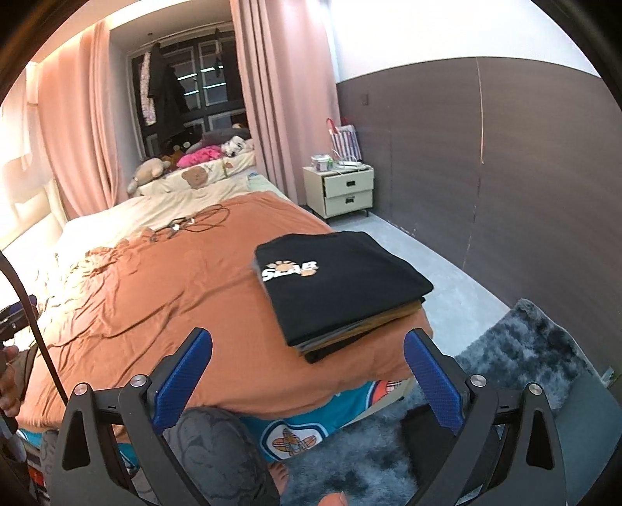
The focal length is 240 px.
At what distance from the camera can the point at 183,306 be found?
1.624ft

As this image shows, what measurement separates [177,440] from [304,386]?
0.20 m

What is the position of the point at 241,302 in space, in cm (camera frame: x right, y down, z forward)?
(-13.6, 7.6, 49.5)

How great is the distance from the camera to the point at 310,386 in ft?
1.12

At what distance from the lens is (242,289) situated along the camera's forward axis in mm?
528

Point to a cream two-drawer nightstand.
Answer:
(343,190)

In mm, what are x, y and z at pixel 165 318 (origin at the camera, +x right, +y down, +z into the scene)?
(-310, 115, 470)

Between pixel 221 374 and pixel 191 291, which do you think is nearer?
pixel 221 374

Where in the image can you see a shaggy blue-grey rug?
[524, 350]

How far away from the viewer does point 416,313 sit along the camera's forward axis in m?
0.39

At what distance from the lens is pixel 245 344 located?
40.9 cm

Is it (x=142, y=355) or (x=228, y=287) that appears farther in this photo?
(x=228, y=287)

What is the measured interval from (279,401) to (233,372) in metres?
0.09

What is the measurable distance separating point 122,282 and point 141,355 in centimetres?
33.1

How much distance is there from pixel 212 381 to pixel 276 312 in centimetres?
15.9

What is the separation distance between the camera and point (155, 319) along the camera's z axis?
18.38 inches

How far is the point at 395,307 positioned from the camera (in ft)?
1.21

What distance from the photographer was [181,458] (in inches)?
8.06
